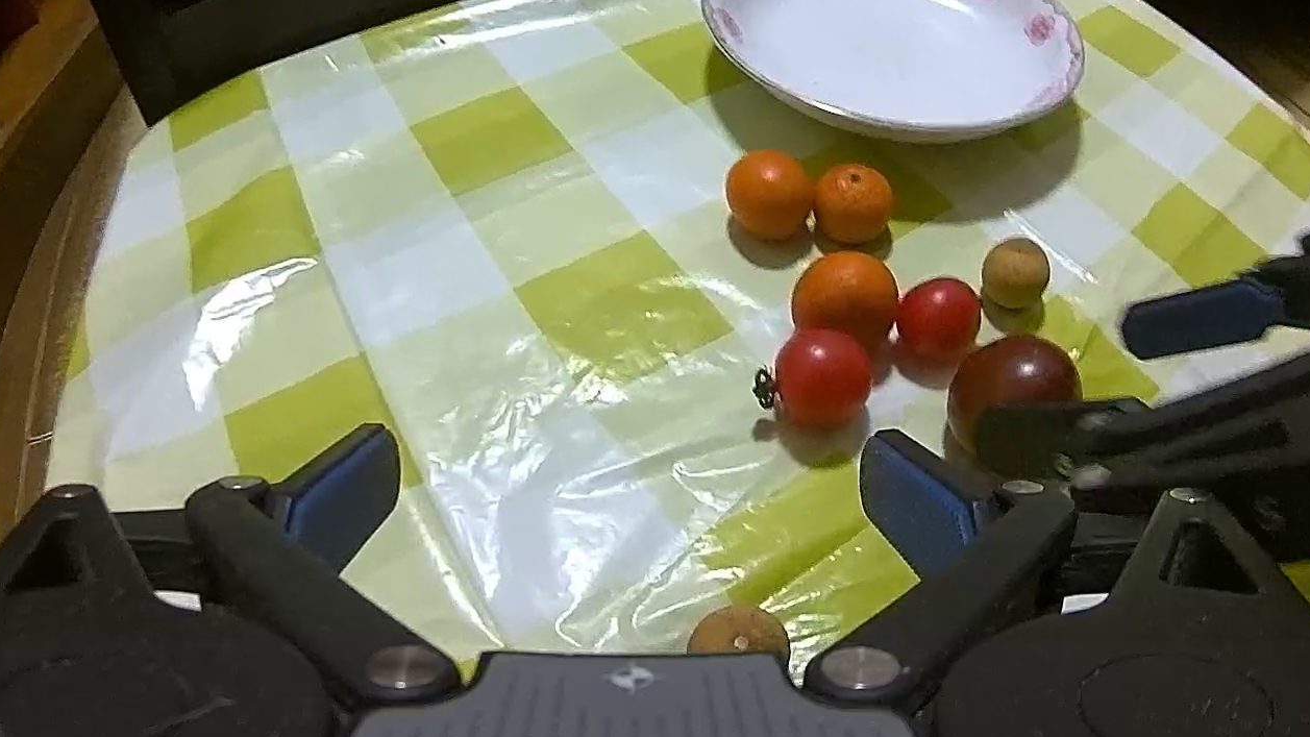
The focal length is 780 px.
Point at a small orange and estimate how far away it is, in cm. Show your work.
Pixel: (766, 188)
Edges: (769, 150), (769, 240)
Apparent size = 240 − 150 = 90 px
Real size ≈ 3.2 cm
Depth = focal length × real size / apparent size = 780 × 3.2 / 90 = 27.7 cm
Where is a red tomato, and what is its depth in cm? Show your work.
Pixel: (939, 315)
Edges: (938, 278), (938, 365)
Apparent size = 365 − 278 = 87 px
Real size ≈ 2.8 cm
Depth = focal length × real size / apparent size = 780 × 2.8 / 87 = 25.1 cm
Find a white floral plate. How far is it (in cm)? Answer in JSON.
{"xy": [887, 32], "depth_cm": 36.5}
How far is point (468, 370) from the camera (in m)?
0.247
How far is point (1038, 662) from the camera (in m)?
0.055
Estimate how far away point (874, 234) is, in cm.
27.3
